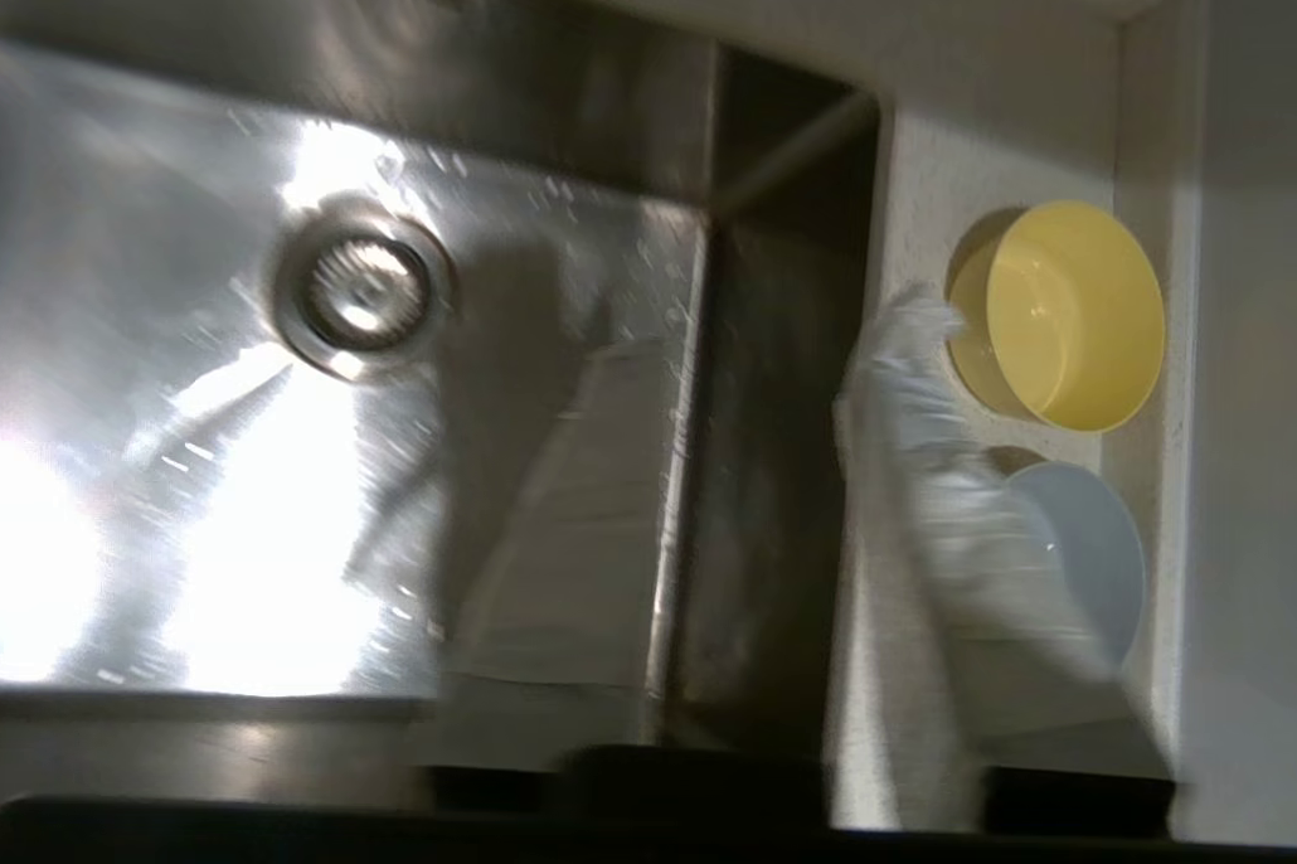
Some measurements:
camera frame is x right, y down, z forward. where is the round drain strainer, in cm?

-22.0, -9.6, 55.6

